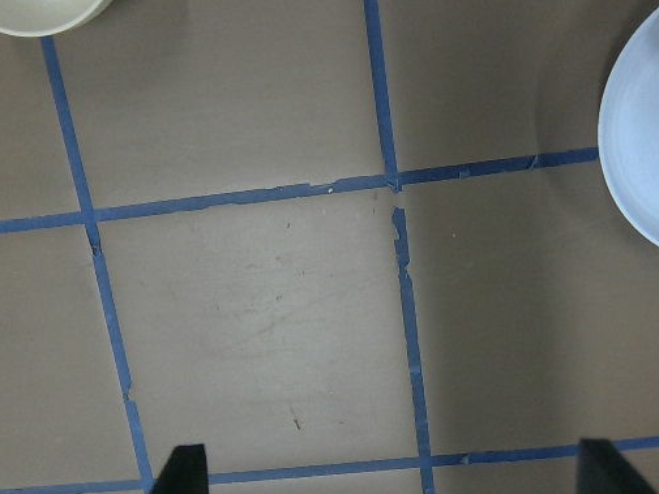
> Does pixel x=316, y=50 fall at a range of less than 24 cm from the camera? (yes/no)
no
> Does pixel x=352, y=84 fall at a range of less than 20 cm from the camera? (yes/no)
no
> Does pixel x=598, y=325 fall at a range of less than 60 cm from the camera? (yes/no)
yes
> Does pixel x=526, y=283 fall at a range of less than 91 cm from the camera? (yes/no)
yes
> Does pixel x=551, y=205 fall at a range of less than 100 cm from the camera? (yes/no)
yes
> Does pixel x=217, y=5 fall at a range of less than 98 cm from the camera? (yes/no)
yes
